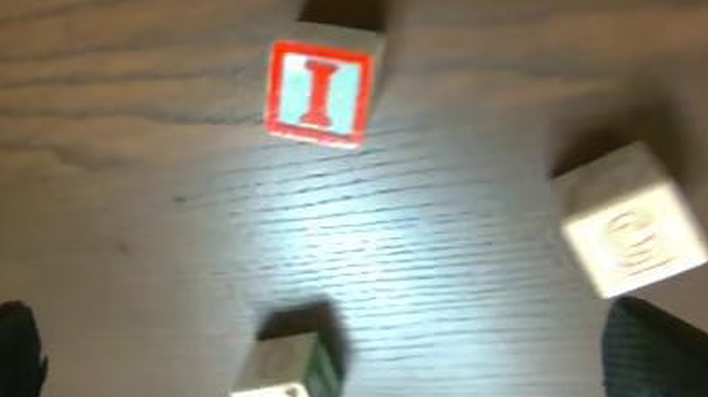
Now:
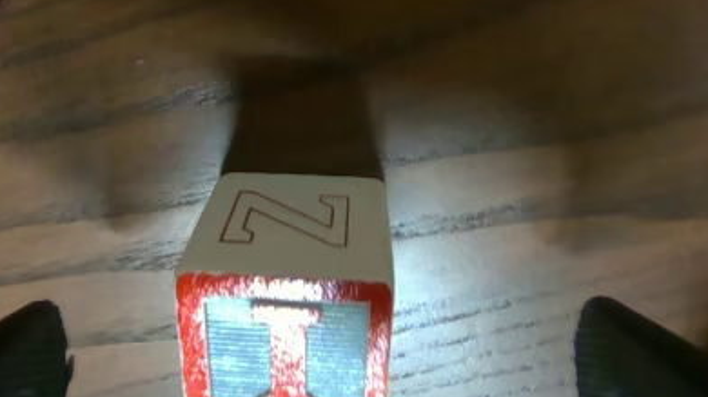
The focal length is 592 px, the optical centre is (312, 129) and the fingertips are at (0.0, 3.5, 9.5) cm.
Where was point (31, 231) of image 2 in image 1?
[190, 47]
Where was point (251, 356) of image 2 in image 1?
[302, 91]
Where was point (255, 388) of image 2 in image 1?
[301, 109]
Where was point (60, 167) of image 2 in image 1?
[211, 11]
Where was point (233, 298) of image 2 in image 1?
[299, 56]
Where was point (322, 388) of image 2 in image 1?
[334, 111]
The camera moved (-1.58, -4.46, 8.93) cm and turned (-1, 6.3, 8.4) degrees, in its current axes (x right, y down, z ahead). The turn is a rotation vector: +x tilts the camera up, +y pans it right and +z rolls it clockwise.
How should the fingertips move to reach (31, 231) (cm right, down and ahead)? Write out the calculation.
Same point in image 1: (190, 47)
Lens distortion: small
With the camera's turn undone = (190, 47) rotated by (1, -6.3, -8.4) degrees = (108, 58)
Disparity in y = 58 − 231 = -173 px
Pixels from centre = 58 − 129 = -71 px
Depth = (focal length × move down − pixels from centre × move ahead) / disparity = (592 × (-4.46) − (-71) × 8.93) / (-173) = (-2640.32 − (-634.03)) / (-173) = -2006.29 / (-173) = 11.6 cm
Right of the camera = (x − centre x) × depth / focal length = (31 − 312) × 11.6 / 592 = -5.5 cm
Down from the camera = (y − centre y) × depth / focal length = (231 − 129) × 11.6 / 592 = 2.0 cm
From the fingertips = (right, down, depth) − fingertips = (-5.5, 2.0, 11.6) − (0.0, 3.5, 9.5) = (-5.5, -1.5, 2.1) cm
Between the fingers? no
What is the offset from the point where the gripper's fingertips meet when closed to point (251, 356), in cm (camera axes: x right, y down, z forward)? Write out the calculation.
Same point in image 1: (302, 91)
Lens distortion: small
With the camera's turn undone = (302, 91) rotated by (1, -6.3, -8.4) degrees = (230, 87)
Disparity in y = 87 − 356 = -269 px
Pixels from centre = 87 − 129 = -42 px
Depth = (focal length × move down − pixels from centre × move ahead) / disparity = (592 × (-4.46) − (-42) × 8.93) / (-269) = (-2640.32 − (-375.06)) / (-269) = -2265.26 / (-269) = 8.4 cm
Right of the camera = (x − centre x) × depth / focal length = (251 − 312) × 8.4 / 592 = -0.9 cm
Down from the camera = (y − centre y) × depth / focal length = (356 − 129) × 8.4 / 592 = 3.2 cm
From the fingertips = (right, down, depth) − fingertips = (-0.9, 3.2, 8.4) − (0.0, 3.5, 9.5) = (-0.9, -0.3, -1.1) cm
Between the fingers? yes
